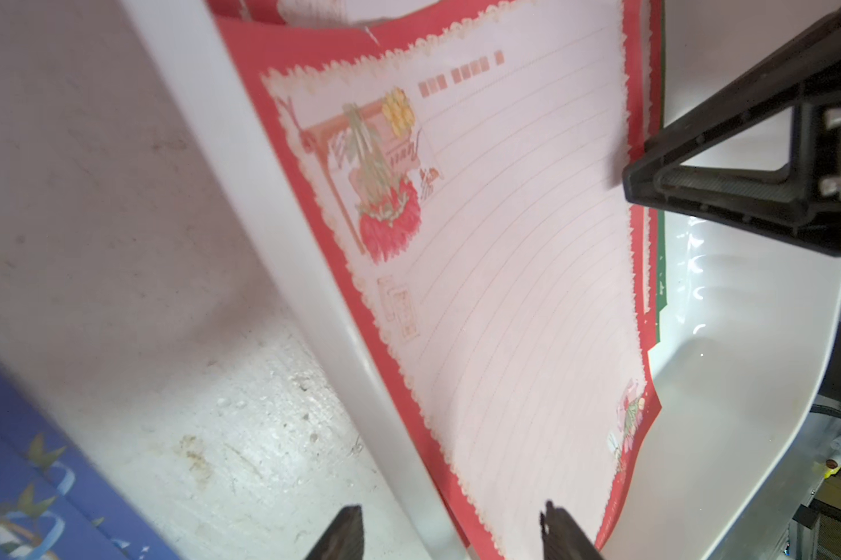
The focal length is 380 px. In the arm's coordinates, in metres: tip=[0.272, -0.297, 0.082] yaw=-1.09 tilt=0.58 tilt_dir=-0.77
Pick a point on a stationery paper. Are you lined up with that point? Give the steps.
Stationery paper: pixel (457, 124)
Going straight down, the gripper lands at: (450, 530)
Error right in the image ≈ 0.030 m
Error up in the image ≈ 0.095 m
Image right, in the arm's axes = (cos(yaw), sin(yaw)) = (cos(-1.09), sin(-1.09)) = (0.462, -0.887)
Image up, in the arm's axes = (-sin(yaw), cos(yaw)) = (0.887, 0.462)
Move = error right · image right + error up · image up = 0.030 · (0.462, -0.887) + 0.095 · (0.887, 0.462) = (0.098, 0.017) m
New position = tip + move = (0.272, -0.297) + (0.098, 0.017) = (0.370, -0.280) m
Length of the move = √(0.098² + 0.017²) = 0.099 m
Lined up (within 0.02 m)? 0.099 ≥ 0.02, so no
